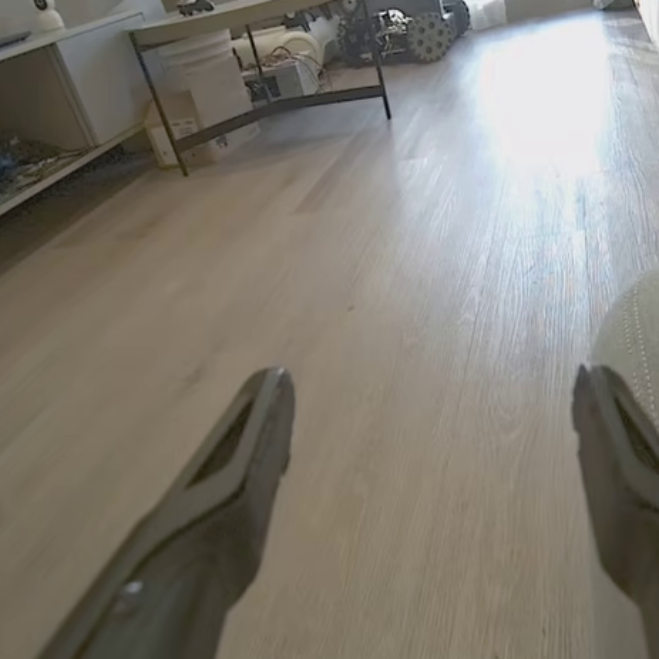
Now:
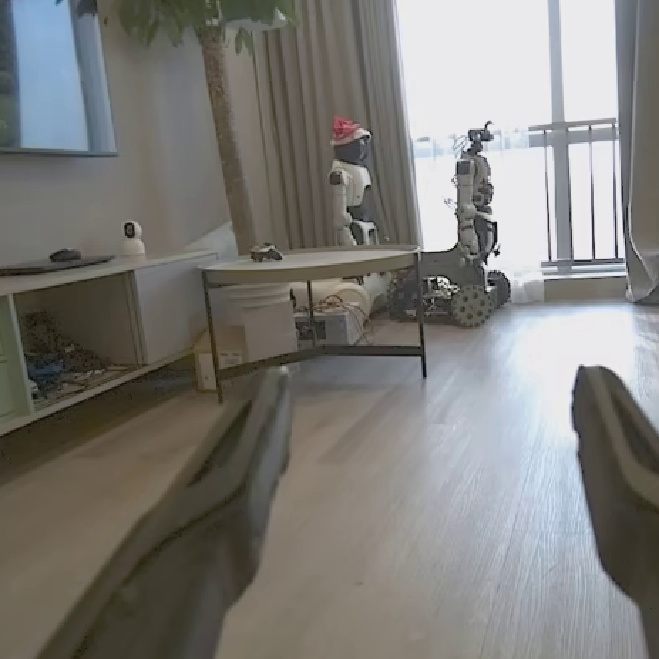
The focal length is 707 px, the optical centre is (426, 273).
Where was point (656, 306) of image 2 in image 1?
[627, 9]
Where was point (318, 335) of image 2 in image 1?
[271, 92]
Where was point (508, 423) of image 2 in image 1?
[479, 142]
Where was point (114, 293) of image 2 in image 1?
[42, 72]
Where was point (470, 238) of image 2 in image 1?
out of view
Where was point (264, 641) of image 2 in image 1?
[271, 360]
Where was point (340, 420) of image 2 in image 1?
[312, 166]
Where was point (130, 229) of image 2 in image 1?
[40, 0]
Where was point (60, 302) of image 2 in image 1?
out of view
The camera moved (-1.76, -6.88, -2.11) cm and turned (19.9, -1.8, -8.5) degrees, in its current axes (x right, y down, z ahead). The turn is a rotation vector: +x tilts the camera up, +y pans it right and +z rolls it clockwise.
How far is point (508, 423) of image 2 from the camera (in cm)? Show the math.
Same point in image 1: (479, 142)
Lens distortion: small
With the camera's turn undone = (479, 142) rotated by (-19.9, 1.8, 8.5) degrees = (502, 400)
Parallax in y = 400 − 423 = -23 px
Pixels from centre = 400 − 273 = 127 px
Depth = (focal length × move down − pixels from centre × move ahead) ÷ parallax = (707 × (-6.88) − 127 × (-2.11)) ÷ (-23) = (-4864.16 − (-267.97)) ÷ (-23) = -4596.19 ÷ (-23) = 199.8 cm
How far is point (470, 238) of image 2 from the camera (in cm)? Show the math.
Same point in image 1: out of view, so can't triangulate
Depth ≈ 344.5 cm
